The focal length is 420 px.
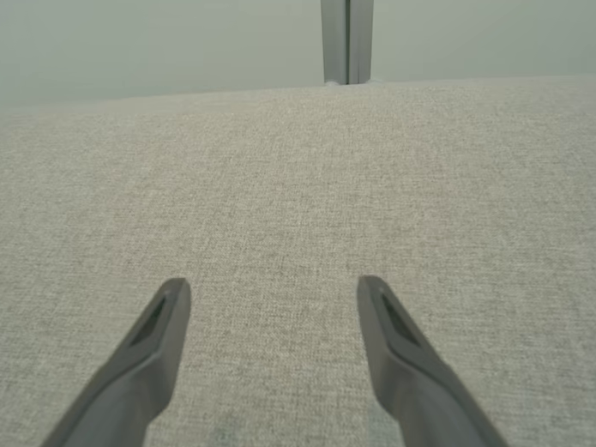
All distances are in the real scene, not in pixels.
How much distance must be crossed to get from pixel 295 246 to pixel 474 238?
7.7cm

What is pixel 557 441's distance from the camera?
0.408 feet

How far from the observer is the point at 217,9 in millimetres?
662

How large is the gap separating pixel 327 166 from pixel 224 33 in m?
0.53

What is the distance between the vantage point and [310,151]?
0.850ft

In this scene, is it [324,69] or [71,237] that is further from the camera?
[324,69]

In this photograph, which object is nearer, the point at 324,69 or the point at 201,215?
the point at 201,215

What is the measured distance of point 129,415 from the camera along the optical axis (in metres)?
0.07

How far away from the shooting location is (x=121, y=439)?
64 mm

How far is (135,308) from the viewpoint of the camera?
171mm

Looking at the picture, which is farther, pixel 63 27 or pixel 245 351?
pixel 63 27

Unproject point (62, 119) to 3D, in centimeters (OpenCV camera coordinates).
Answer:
(-20.3, -9.0, 35.3)

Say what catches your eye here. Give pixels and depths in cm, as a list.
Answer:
- grey metal post [344,16]: 65.4 cm

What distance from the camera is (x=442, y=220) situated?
0.656 ft

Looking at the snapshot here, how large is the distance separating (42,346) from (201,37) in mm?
634

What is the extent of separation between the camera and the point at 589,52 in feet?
2.08

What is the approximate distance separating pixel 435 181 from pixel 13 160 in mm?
284

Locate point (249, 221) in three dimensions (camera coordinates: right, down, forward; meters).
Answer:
(-0.024, -0.001, 0.209)
